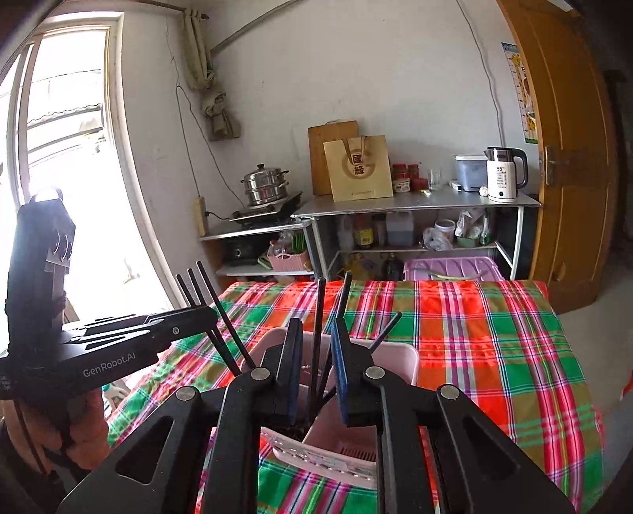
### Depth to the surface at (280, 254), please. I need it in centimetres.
126.9 centimetres.

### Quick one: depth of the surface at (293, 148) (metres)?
1.435 metres.

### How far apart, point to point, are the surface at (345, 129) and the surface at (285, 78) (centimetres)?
54.8 centimetres.

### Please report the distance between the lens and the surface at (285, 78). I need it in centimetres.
121.0 centimetres.

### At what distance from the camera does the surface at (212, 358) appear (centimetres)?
40.0 centimetres.

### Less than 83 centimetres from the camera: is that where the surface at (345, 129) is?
Nope.

